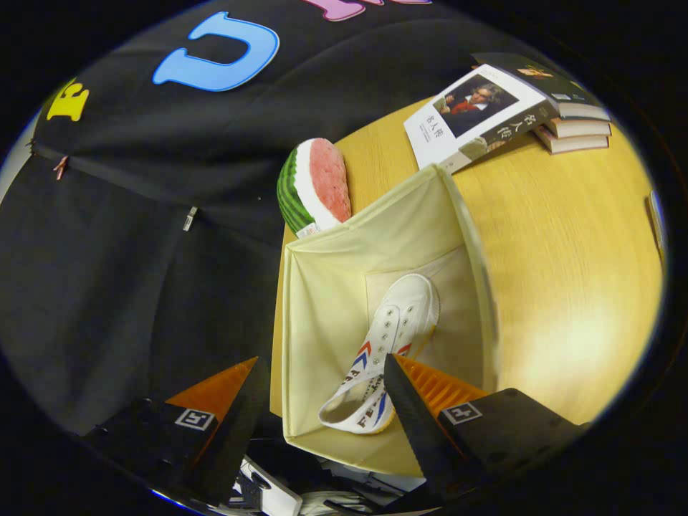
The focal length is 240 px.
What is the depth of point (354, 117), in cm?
55.2
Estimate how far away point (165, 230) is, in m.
0.796
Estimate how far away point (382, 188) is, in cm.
43.6
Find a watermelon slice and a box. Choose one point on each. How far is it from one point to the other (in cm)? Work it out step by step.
Watermelon slice: at (314, 185), depth ≈ 40.3 cm
Box: at (320, 287), depth ≈ 30.3 cm
Gap across the image ≈ 20.2 cm
Depth gap = 40.3 − 30.3 = 10.0 cm
Total distance = √(gap across the image² + depth gap²) = √(20.2² + 10.0²) = 22.5 cm
